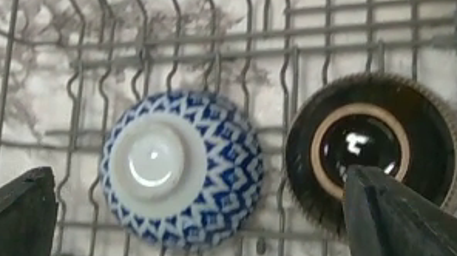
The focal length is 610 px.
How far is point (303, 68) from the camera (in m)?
0.428
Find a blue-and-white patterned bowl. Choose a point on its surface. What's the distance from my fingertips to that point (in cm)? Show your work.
Where the fingertips would meet: pixel (203, 181), depth ~ 14.9 cm
Blue-and-white patterned bowl: pixel (182, 158), depth ~ 37.2 cm
Forward = object depth - fingertip depth = 37.2 - 14.9 = 22.3 cm
Right of the fingertips ~ -2.1 cm
Down from the fingertips ~ 1.5 cm
Total distance = sqrt(forward**2 + right**2 + down**2) = sqrt(22.3**2 + (-2.1)**2 + 1.5**2) = 22.4 cm
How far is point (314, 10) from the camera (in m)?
0.430
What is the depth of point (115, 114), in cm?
47.6
